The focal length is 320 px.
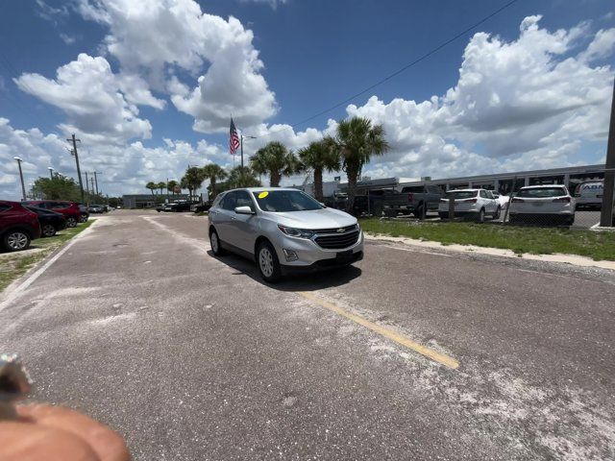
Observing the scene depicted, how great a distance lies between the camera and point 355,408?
93.5 inches

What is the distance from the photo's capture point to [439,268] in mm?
6492

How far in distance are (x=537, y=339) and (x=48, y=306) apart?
6.46 meters

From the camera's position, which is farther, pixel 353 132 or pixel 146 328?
pixel 353 132

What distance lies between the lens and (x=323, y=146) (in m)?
22.1

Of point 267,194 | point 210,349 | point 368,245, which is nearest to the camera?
point 210,349

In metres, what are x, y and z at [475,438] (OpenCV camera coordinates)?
(1.09, 1.35, 2.08)

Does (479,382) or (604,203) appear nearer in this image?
(479,382)

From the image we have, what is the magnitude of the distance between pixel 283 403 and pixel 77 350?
8.02 feet

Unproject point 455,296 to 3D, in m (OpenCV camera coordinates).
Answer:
(2.19, 0.97, 4.73)

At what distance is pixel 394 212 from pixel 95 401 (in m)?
16.8

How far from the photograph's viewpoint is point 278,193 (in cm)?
686

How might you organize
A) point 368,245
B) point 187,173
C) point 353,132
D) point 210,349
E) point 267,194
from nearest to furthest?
point 210,349, point 267,194, point 368,245, point 353,132, point 187,173

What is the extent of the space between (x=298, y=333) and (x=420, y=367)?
1.34 metres

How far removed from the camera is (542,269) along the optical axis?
20.4ft

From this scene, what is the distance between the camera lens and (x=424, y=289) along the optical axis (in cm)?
509

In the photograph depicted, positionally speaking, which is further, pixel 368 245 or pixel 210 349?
pixel 368 245

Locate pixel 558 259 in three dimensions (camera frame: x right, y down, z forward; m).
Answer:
(5.42, 0.63, 6.92)

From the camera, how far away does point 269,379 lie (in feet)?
9.05

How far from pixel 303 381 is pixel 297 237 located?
273cm

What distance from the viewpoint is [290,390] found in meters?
2.61

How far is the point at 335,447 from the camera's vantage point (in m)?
2.03

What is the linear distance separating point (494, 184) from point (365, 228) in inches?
1362
